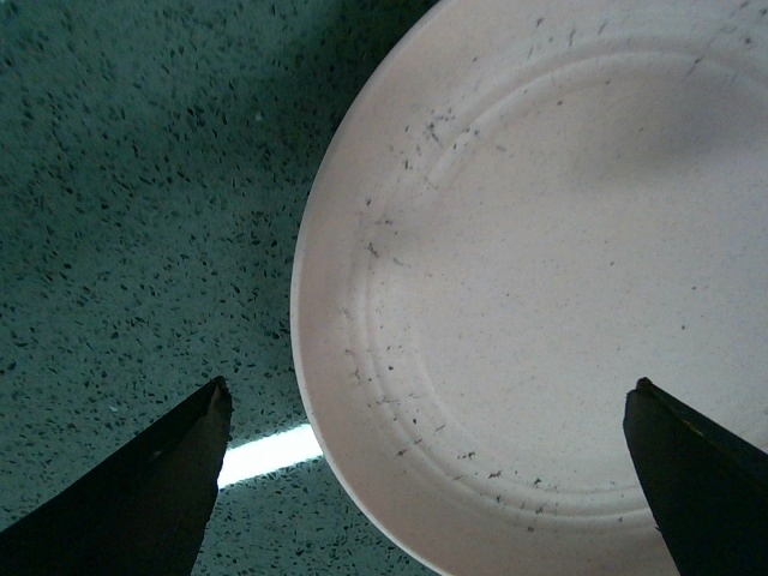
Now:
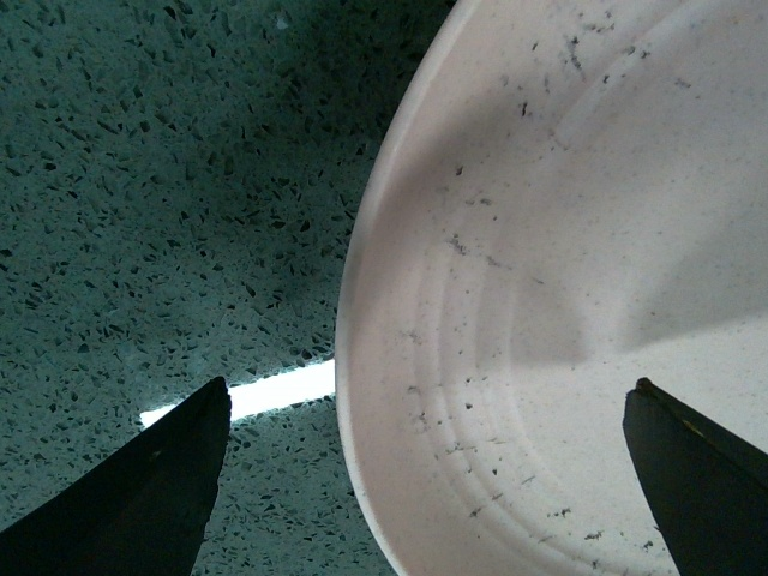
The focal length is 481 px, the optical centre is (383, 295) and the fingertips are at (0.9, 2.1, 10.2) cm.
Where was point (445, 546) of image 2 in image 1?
[380, 477]
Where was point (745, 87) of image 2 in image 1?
[539, 150]
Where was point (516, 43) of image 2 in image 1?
[394, 127]
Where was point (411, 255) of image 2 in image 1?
[340, 255]
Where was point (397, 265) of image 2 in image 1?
[332, 261]
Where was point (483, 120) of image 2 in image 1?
[380, 171]
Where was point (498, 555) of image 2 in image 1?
[421, 487]
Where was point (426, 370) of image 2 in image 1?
[357, 338]
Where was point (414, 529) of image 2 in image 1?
[355, 460]
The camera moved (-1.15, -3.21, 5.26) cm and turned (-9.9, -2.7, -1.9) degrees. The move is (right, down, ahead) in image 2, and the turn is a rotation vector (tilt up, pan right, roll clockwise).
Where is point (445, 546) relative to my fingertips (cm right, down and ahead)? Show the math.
In image 1: (380, 477)
Lens distortion: small
Without the rotation = (380, 477) rotated by (9.9, 2.7, 1.9) degrees = (398, 387)
Parallax in y = 387 - 546 = -159 px
Pixels from centre = 387 - 295 = 92 px
Depth = (focal length × move down - pixels from centre × move ahead) / parallax = (481 × (-3.21) - 92 × 5.26) / (-159) = (-1544.01 - 483.92) / (-159) = -2027.93 / (-159) = 12.8 cm
Right of the camera = (x - centre x) × depth / focal length = (445 - 383) × 12.8 / 481 = 1.6 cm
Down from the camera = (y - centre y) × depth / focal length = (546 - 295) × 12.8 / 481 = 6.7 cm
From the fingertips = (right, down, depth) - fingertips = (1.6, 6.7, 12.8) - (0.9, 2.1, 10.2) = (0.7, 4.6, 2.6) cm
Between the fingers? no
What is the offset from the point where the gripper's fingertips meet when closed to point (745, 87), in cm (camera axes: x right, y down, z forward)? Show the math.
In image 1: (539, 150)
Lens distortion: small
Without the rotation = (539, 150) rotated by (9.9, 2.7, 1.9) degrees = (583, 56)
Parallax in x = 583 - 745 = -162 px
Pixels from centre = 583 - 383 = 200 px
Depth = (focal length × move right - pixels from centre × move ahead) / parallax = (481 × (-1.15) - 200 × 5.26) / (-162) = (-553.15 - 1052) / (-162) = -1605.15 / (-162) = 9.9 cm
Right of the camera = (x - centre x) × depth / focal length = (745 - 383) × 9.9 / 481 = 7.5 cm
Down from the camera = (y - centre y) × depth / focal length = (87 - 295) × 9.9 / 481 = -4.3 cm
From the fingertips = (right, down, depth) - fingertips = (7.5, -4.3, 9.9) - (0.9, 2.1, 10.2) = (6.6, -6.4, -0.3) cm
Between the fingers? no
